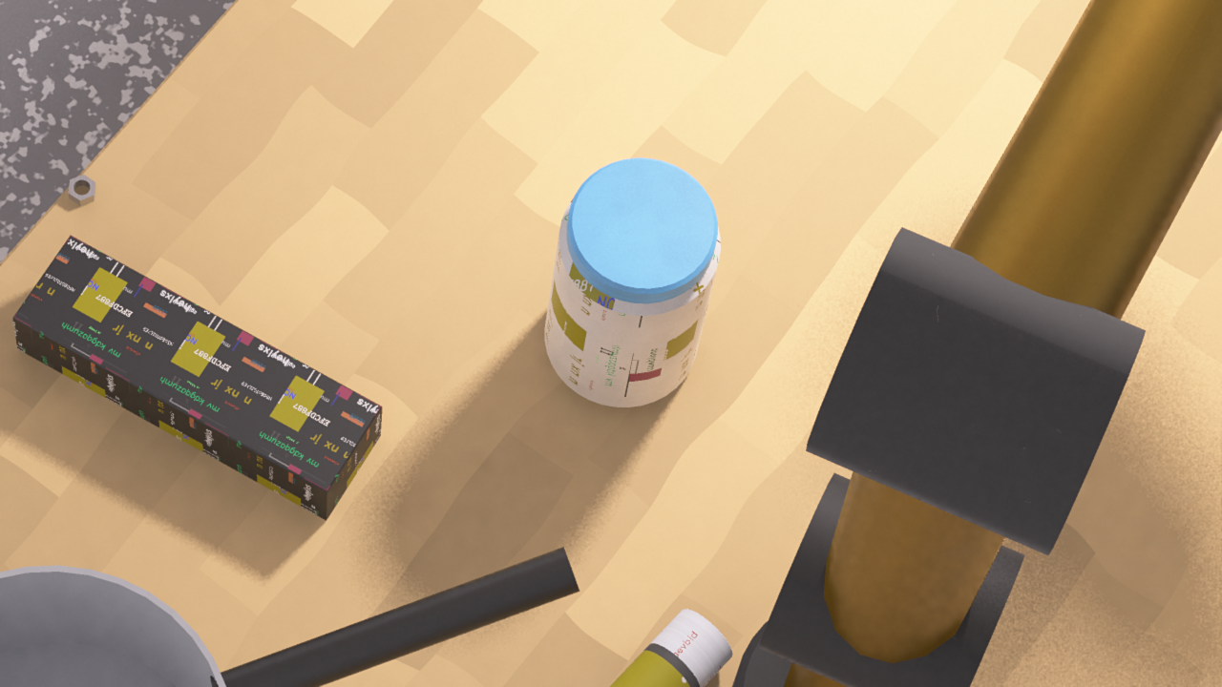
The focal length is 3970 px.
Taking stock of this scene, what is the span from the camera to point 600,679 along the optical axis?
1.918 metres

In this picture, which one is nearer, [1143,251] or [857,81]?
[1143,251]

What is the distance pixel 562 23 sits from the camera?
6.760ft

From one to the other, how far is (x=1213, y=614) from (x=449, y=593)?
40.0cm

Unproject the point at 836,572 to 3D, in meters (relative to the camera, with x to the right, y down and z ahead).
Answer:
(0.094, 0.095, 1.654)

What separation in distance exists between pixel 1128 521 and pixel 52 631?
0.532 m

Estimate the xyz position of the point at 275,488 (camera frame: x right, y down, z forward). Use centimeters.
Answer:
(-16.4, 7.1, 193.8)

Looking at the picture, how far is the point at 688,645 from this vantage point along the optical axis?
189.4 centimetres

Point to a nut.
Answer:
(82, 182)

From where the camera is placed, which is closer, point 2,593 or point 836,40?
point 2,593

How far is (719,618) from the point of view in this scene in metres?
1.935

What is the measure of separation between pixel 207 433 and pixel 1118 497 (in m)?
0.453

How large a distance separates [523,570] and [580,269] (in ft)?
0.493

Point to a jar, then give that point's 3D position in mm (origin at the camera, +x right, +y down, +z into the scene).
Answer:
(631,282), at (10, -28, 1852)

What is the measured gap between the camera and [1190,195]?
204.8cm

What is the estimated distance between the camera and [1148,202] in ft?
4.610

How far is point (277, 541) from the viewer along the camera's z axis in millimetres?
1934

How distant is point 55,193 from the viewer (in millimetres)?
2766

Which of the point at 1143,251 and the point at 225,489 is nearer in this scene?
the point at 1143,251
